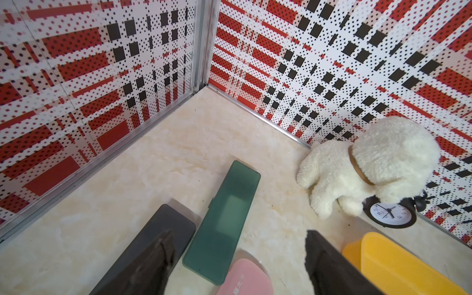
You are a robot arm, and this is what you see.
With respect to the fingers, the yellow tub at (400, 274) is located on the right.
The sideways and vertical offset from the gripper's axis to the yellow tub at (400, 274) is 33 cm right and 28 cm down.
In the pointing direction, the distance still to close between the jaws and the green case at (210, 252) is 10 cm.
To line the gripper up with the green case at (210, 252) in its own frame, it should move 4 cm left and 17 cm down.
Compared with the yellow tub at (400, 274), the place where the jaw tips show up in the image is higher.
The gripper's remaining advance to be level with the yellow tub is 12 cm.
